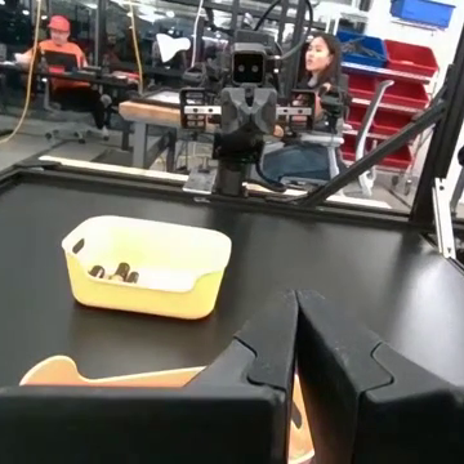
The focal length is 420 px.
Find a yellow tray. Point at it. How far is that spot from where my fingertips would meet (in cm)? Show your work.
Where the fingertips would meet: pixel (295, 310), depth ≈ 11.0 cm
Yellow tray: pixel (177, 255), depth ≈ 48.5 cm
Ahead = object depth − fingertip depth = 48.5 − 11.0 = 37.5 cm
Right of the fingertips ≈ -10.2 cm
Down from the fingertips ≈ 0.2 cm
Total distance = √(ahead² + right² + down²) = √(37.5² + (-10.2)² + 0.2²) = 38.9 cm
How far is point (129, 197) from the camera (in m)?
0.716
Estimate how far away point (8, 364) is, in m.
0.330
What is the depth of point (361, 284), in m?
0.541
